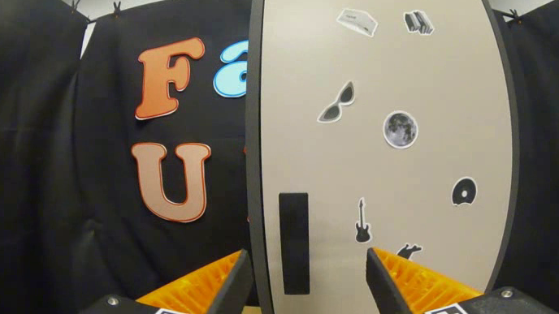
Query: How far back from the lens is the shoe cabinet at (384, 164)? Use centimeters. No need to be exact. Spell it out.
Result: thirty-one centimetres
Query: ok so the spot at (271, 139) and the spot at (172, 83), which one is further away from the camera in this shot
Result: the spot at (172, 83)
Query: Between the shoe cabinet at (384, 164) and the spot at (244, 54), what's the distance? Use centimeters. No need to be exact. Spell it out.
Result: sixty-eight centimetres
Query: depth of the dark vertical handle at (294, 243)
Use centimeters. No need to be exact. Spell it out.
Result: thirty-two centimetres
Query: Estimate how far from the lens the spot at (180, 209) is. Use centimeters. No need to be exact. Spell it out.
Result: eighty-one centimetres
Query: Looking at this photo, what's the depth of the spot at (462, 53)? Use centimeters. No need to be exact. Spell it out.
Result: twenty-nine centimetres
